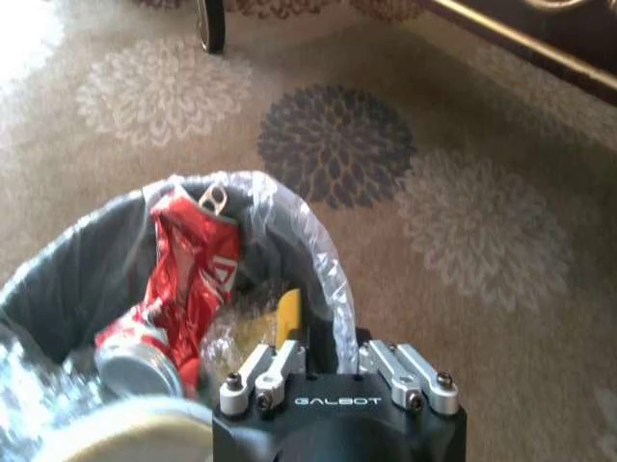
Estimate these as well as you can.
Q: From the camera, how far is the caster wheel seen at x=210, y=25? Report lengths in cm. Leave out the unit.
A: 88.7
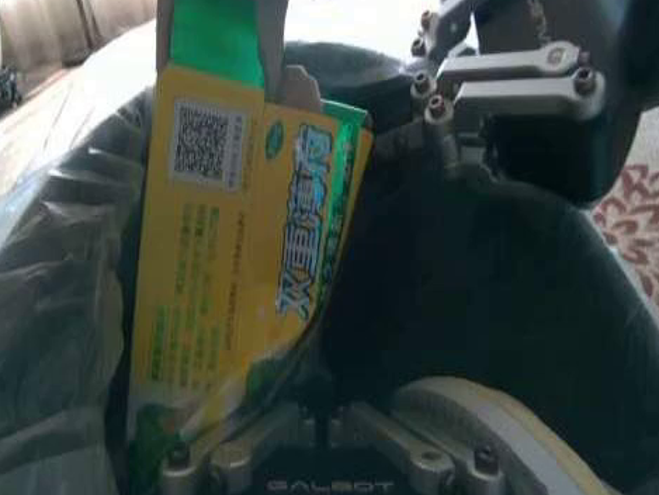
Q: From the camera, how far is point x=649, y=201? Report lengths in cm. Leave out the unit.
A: 102.3
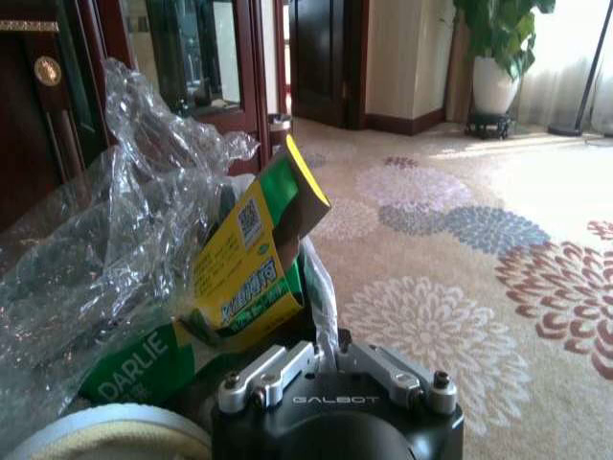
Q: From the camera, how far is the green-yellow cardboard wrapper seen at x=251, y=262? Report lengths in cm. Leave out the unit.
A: 16.9
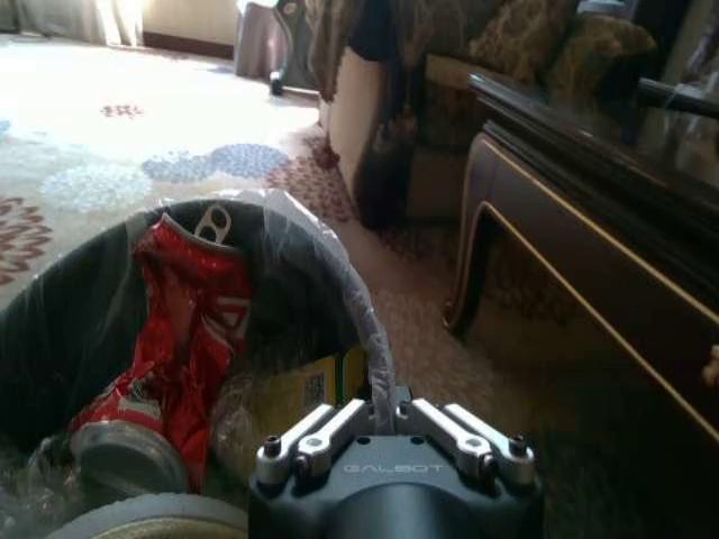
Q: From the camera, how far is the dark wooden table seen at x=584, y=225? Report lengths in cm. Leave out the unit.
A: 63.1
